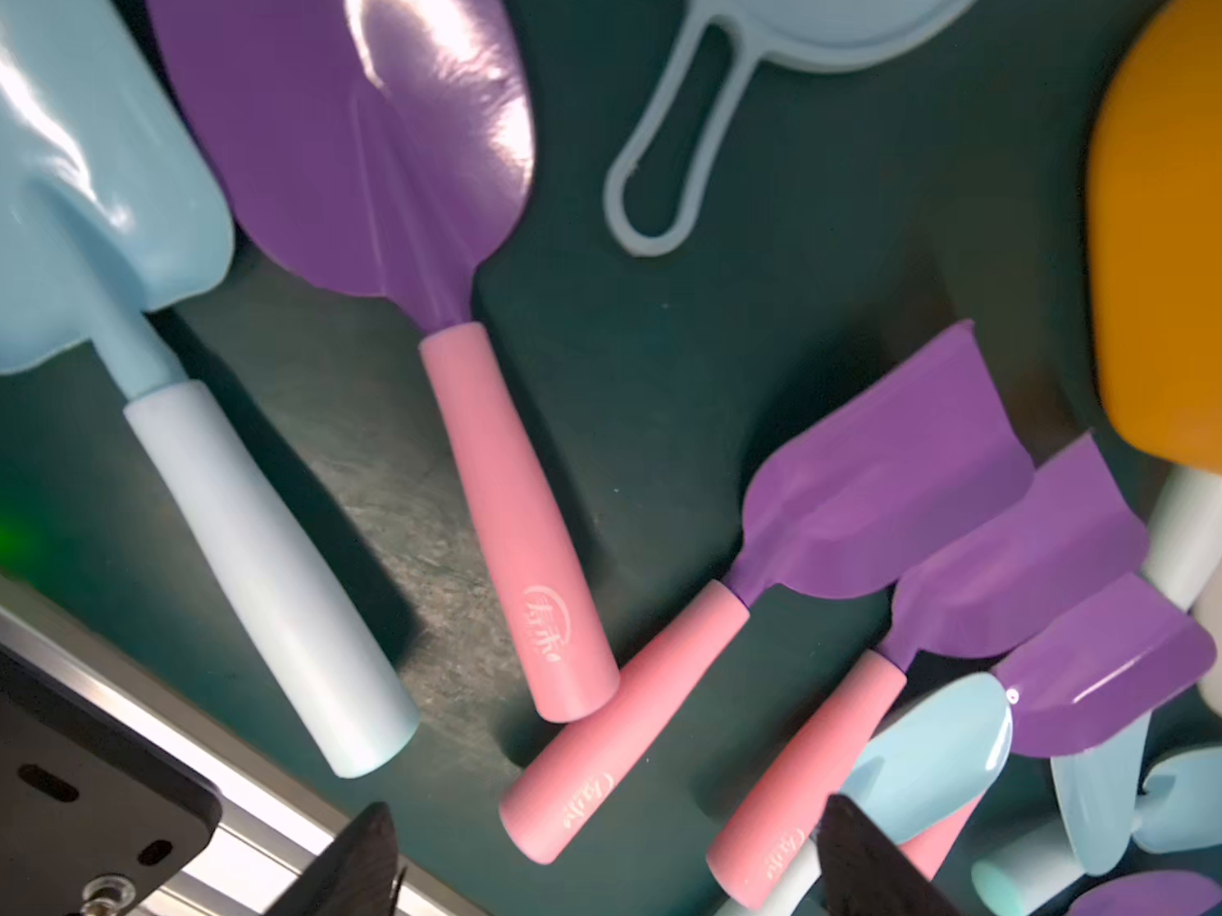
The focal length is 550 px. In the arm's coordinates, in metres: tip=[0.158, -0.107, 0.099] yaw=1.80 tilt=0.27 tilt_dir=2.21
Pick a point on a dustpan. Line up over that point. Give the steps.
Dustpan: pixel (681, 131)
Where the gripper would land: (559, 621)
Error right in the picture: about 0.041 m
Error up in the picture: about 0.111 m
Picture right, in the arm's axes = (cos(yaw), sin(yaw)) = (cos(1.80), sin(1.80)) = (-0.227, 0.974)
Picture up, in the arm's axes = (-sin(yaw), cos(yaw)) = (-0.974, -0.227)
Move = error right * picture right + error up * picture up = 0.041 * (-0.227, 0.974) + 0.111 * (-0.974, -0.227) = (-0.117, 0.015) m
Goal = tip + move = (0.158, -0.107) + (-0.117, 0.015) = (0.041, -0.092) m
Length of the move = sqrt((-0.117)^2 + 0.015^2) = 0.118 m
Lined up to begin with (within 0.02 m)? 0.118 >= 0.02, so no
